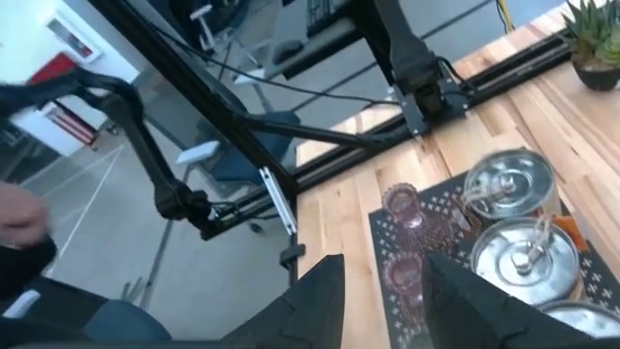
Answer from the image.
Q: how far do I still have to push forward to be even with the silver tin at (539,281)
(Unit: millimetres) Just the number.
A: 130
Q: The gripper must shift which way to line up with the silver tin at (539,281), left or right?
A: right
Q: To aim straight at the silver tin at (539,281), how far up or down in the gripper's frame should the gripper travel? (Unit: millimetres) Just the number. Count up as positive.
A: -89
